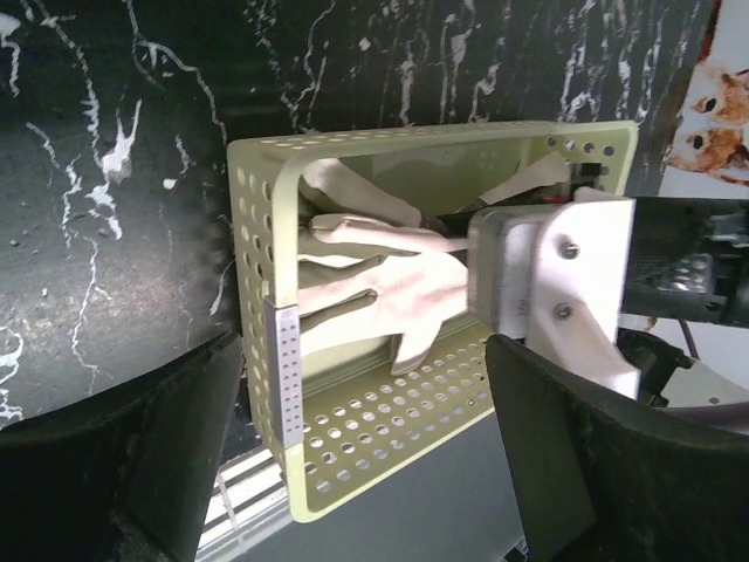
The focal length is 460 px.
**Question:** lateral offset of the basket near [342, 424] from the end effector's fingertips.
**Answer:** 0.016 m left, more or less.

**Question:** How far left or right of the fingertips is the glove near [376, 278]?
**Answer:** Roughly 0.007 m right.

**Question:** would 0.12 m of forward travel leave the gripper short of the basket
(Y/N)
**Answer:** N

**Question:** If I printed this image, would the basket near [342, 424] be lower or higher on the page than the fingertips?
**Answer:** The basket near [342, 424] is lower in the image.

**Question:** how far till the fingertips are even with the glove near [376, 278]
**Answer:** 0.116 m ahead.

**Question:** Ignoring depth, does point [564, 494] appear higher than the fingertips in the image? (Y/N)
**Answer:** N.

